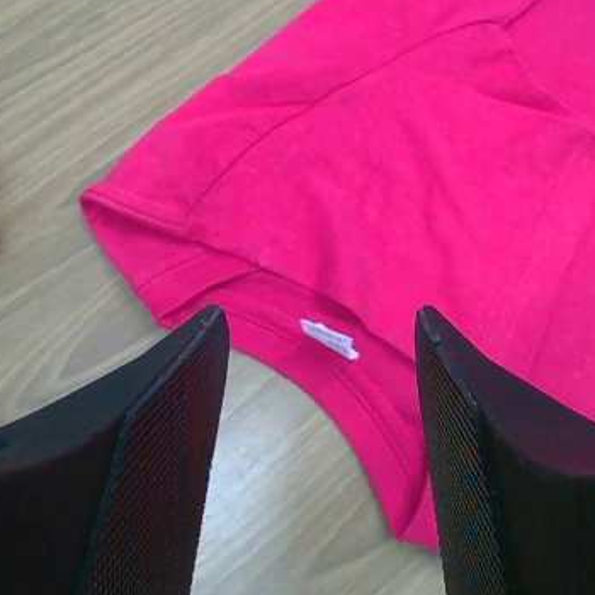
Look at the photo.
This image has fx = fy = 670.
fingertips to the magenta t-shirt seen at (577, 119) under 110 mm? (Y/N)
Answer:
N.
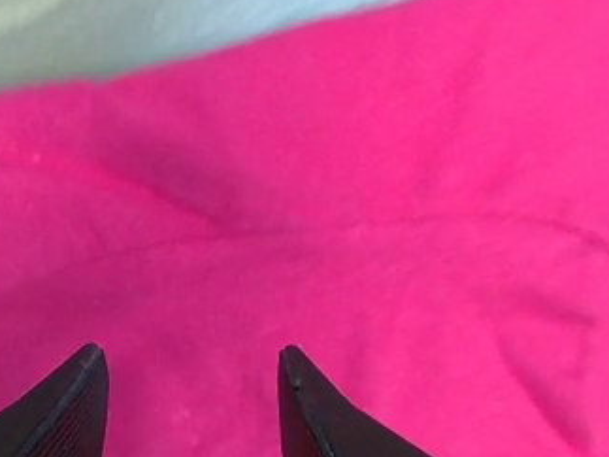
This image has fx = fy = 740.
fingertips to the magenta t-shirt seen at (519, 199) under 60 mm? (Y/N)
Answer:
N.
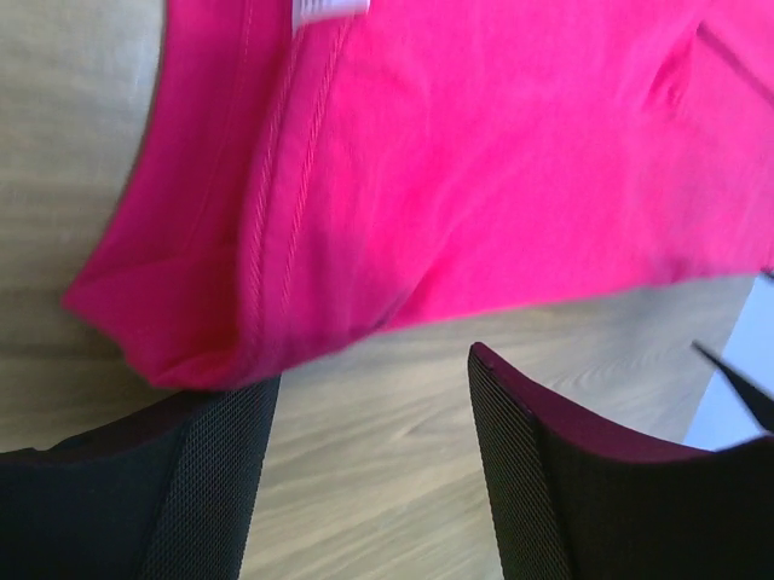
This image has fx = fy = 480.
fingertips to the pink t-shirt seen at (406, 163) under 50 mm? (Y/N)
Answer:
N.
